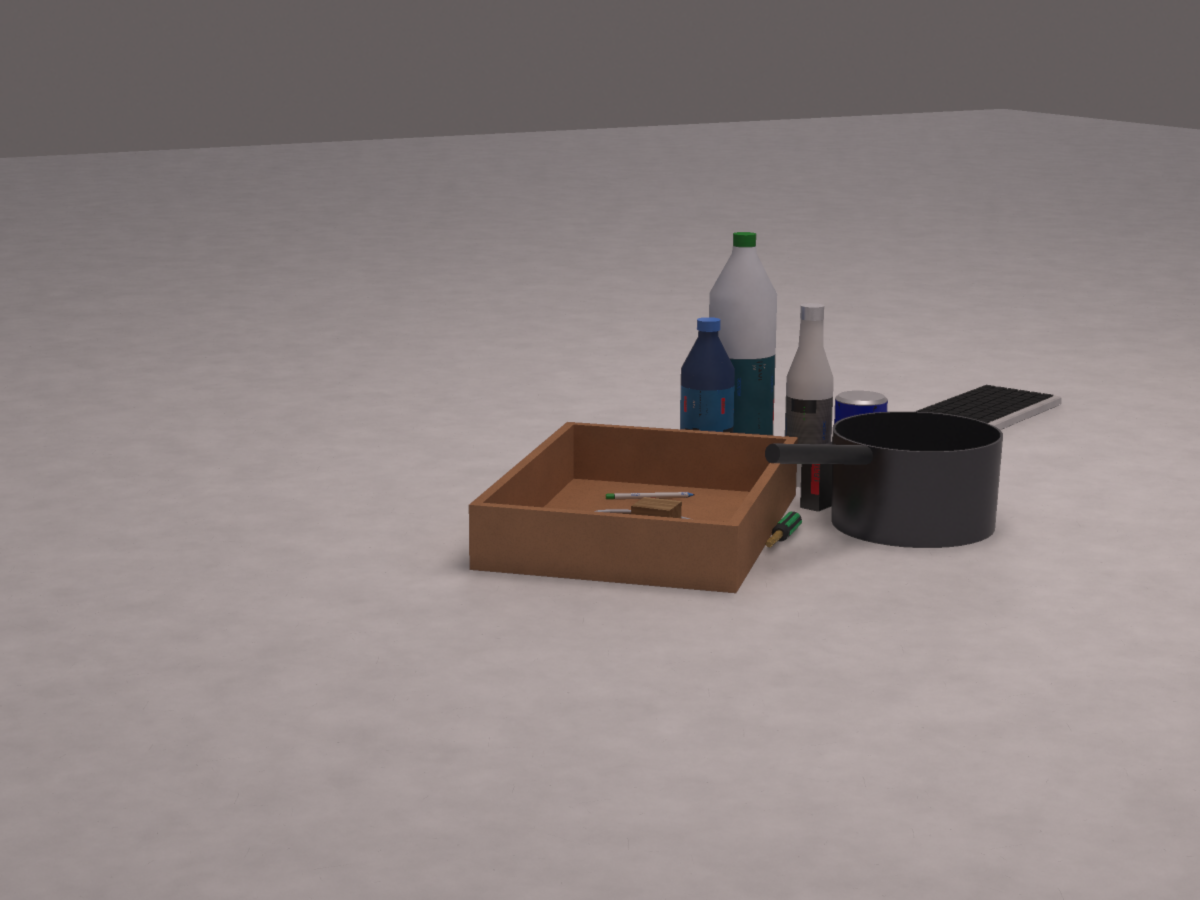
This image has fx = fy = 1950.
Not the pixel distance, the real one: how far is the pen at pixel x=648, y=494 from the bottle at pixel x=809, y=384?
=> 0.25m
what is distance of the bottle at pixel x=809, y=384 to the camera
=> 2.45m
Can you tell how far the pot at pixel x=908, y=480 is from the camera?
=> 2.22m
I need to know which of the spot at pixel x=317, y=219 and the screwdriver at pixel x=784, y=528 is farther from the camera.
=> The spot at pixel x=317, y=219
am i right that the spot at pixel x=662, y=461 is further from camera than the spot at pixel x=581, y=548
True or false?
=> True
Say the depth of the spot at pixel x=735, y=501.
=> 2.41m
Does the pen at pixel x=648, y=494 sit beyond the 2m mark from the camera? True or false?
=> True
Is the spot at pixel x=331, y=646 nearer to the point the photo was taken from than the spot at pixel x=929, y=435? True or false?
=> True
